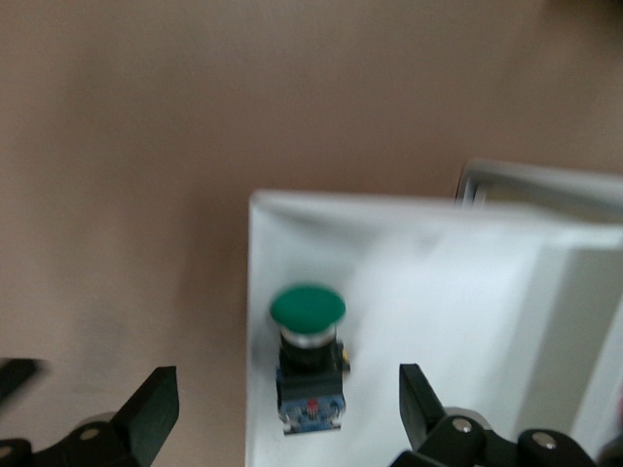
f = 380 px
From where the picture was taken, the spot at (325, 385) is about 211 millimeters away.
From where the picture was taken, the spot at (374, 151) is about 270 millimeters away.
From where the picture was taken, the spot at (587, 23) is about 255 millimeters away.
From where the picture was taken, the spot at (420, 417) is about 119 millimeters away.
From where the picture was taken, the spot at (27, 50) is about 224 millimeters away.
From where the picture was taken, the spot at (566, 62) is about 262 millimeters away.
